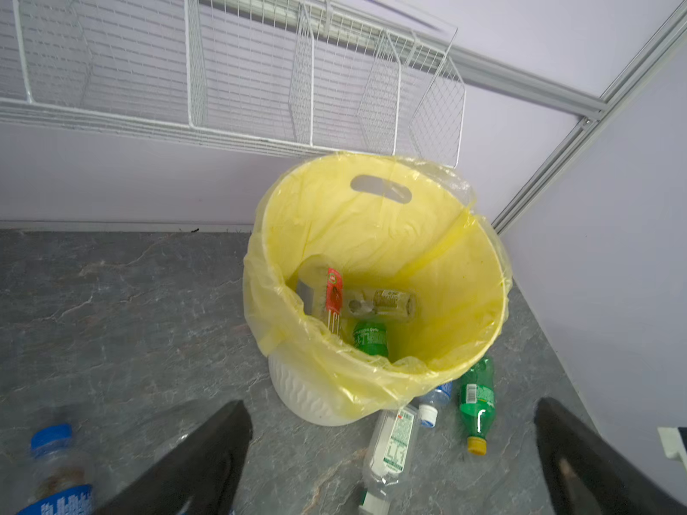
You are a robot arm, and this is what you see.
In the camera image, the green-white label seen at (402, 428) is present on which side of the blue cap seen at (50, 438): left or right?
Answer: right
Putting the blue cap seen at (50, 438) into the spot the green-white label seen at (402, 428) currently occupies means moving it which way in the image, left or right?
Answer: right
